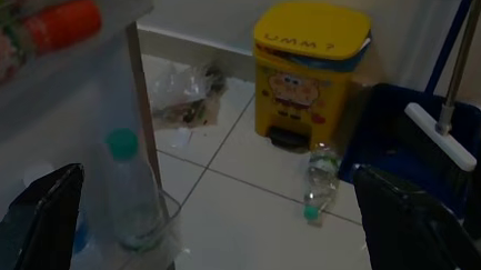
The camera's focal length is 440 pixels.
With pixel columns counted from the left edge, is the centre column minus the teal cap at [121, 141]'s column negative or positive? positive
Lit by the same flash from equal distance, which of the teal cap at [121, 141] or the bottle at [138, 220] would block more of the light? the bottle
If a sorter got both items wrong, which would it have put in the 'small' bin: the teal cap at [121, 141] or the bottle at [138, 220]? the bottle
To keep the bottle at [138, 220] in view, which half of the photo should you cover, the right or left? right
